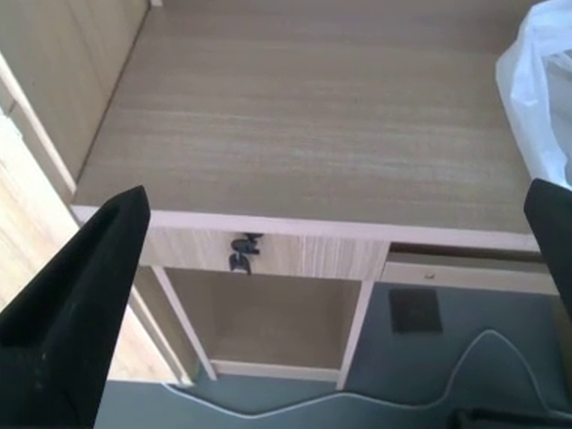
- 3D dist point 252,109 to point 225,389: 0.716 meters
- point 396,226–point 565,50 distance: 0.318 meters
- point 225,389 vs point 197,331 closest: Point 197,331
- point 252,109/point 396,226 closer to camera: Point 396,226
- point 318,53 distance to camera: 0.606 meters
- point 318,53–point 386,265 distance: 0.266 meters
- depth reading for point 565,50: 0.575 meters
